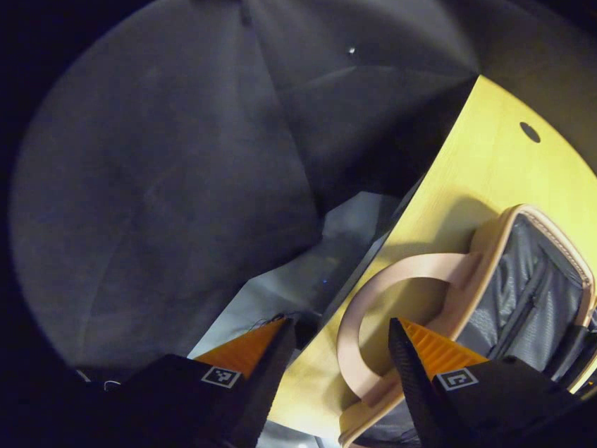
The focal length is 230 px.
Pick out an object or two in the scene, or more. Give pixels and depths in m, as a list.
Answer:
- handle [373, 295]: 0.139 m

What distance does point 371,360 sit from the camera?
0.15 meters

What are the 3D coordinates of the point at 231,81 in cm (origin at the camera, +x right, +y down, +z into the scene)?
(-9.8, -19.9, 22.7)

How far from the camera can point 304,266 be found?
0.87 metres

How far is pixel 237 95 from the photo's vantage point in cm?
24.7

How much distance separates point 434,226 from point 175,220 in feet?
1.17

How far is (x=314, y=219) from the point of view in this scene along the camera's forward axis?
61.8 cm

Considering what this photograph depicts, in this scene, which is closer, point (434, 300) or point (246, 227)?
point (434, 300)

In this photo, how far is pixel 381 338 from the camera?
152 mm

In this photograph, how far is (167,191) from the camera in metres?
0.28

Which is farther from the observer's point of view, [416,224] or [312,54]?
[312,54]

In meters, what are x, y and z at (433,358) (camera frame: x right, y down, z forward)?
(0.058, 0.072, 0.075)

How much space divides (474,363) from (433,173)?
0.20 meters

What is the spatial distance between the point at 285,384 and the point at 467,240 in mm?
221

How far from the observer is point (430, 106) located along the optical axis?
1.252 feet

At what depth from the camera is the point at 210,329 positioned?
0.84 metres

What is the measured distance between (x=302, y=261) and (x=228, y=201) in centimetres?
55.1

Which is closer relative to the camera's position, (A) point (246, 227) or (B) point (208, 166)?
(B) point (208, 166)
